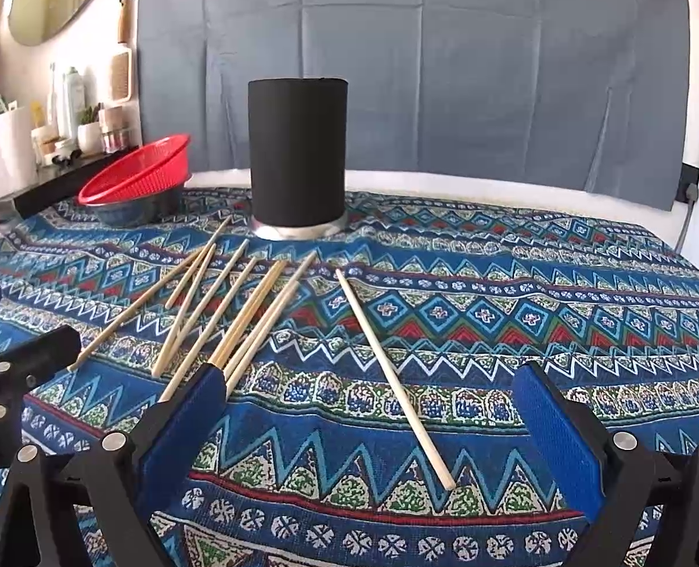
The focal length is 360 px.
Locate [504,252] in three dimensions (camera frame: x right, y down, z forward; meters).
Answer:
(0.157, -0.030, 0.337)

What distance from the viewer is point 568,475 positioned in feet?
0.219

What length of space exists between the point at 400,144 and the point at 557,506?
58.8 cm

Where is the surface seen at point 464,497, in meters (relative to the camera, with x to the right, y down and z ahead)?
(0.048, 0.094, 0.129)

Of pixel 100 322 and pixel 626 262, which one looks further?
pixel 626 262

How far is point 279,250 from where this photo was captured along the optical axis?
1.130 feet

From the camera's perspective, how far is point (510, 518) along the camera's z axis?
117 mm

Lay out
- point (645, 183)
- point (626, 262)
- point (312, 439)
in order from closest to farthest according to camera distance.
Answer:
point (312, 439)
point (626, 262)
point (645, 183)

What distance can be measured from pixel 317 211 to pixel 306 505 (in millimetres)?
293

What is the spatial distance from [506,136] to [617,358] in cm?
48.4

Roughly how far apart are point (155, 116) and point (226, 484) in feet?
2.469

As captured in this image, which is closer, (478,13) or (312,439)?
(312,439)

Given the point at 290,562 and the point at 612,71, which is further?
the point at 612,71

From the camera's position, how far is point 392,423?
169 millimetres

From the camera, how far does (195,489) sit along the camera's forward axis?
5.07 inches

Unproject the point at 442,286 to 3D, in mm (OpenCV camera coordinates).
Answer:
(77, 2, 288)

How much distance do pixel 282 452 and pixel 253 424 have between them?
0.075ft

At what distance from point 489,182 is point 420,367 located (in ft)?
1.662

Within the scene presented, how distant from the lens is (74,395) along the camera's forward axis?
16.5cm

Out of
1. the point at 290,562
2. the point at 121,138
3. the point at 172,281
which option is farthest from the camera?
the point at 121,138

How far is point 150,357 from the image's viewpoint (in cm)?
20.3

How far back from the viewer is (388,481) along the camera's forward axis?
140 millimetres

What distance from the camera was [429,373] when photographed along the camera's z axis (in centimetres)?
19.9
